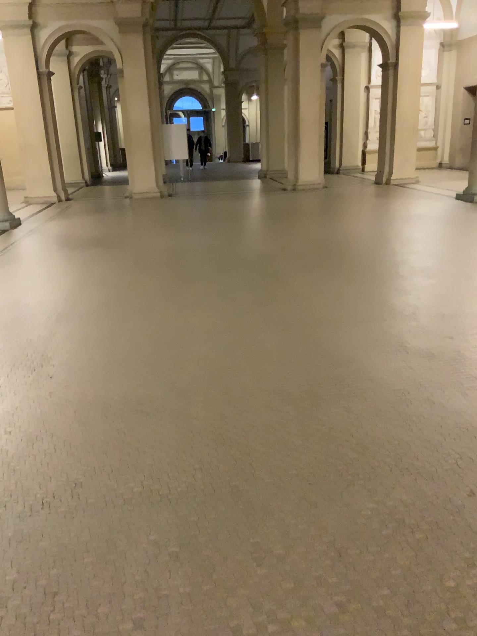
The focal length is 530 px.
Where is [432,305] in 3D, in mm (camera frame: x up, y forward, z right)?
(47, 4566, 1687)

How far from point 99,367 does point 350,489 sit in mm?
2009

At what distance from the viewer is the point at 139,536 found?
2.09 meters

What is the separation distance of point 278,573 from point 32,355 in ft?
8.81

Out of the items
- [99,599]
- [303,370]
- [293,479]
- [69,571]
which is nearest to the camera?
[99,599]

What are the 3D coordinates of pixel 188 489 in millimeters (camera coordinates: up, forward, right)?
(-796, 2352, -217)

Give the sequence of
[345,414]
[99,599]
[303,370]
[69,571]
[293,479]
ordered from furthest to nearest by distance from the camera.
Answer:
[303,370] → [345,414] → [293,479] → [69,571] → [99,599]

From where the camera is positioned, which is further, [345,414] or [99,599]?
[345,414]

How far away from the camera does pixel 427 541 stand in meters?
2.01

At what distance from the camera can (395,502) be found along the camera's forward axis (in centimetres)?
222

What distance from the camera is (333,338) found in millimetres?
3992

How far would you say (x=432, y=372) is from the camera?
11.0 ft

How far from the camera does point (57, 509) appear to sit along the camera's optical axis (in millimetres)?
2254

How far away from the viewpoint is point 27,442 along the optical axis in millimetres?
2773

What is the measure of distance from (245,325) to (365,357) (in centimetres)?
108

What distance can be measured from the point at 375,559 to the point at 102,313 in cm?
341

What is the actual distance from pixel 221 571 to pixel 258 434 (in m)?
0.92

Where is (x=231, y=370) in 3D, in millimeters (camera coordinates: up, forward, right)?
(-396, 3531, -43)

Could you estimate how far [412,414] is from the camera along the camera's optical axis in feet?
9.44

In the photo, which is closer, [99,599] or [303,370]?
[99,599]

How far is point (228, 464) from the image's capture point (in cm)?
252

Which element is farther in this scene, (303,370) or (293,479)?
(303,370)

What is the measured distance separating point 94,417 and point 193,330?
1411 mm
